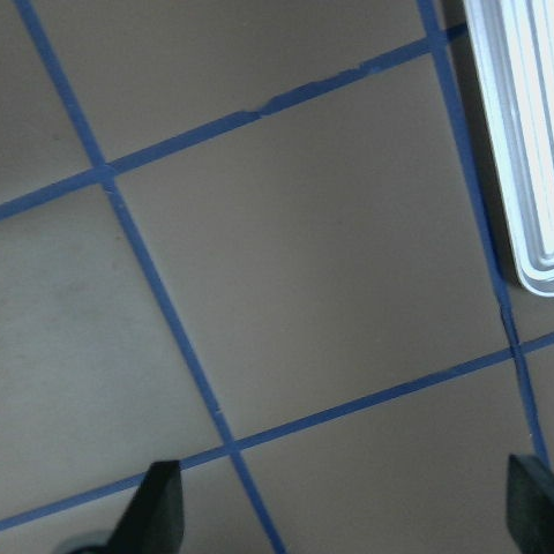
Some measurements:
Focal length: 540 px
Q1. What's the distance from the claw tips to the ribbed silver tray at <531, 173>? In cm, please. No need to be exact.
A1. 30

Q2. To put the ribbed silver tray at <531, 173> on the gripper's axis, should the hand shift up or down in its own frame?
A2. up

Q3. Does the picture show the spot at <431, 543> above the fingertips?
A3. no

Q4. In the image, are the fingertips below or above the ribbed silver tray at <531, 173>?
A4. below

